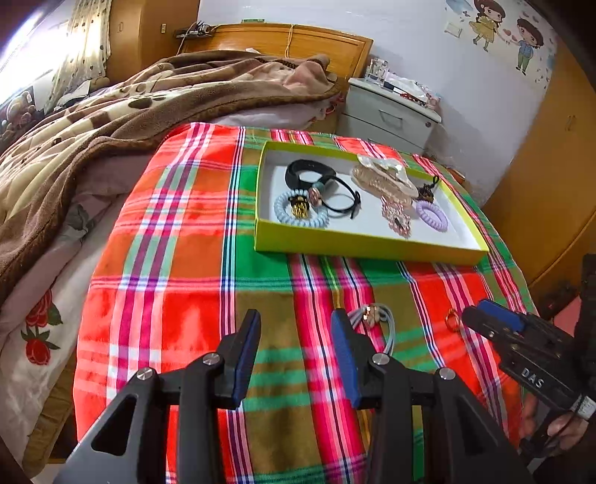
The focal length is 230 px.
The distance from the camera to the spot at (326, 452) comes out to 10.3 centimeters.
Of the spot at (443, 339) and the spot at (308, 377), the one with the larger depth is the spot at (443, 339).
Between the spot at (316, 217) and the spot at (282, 339), the one more in the foreground is the spot at (282, 339).
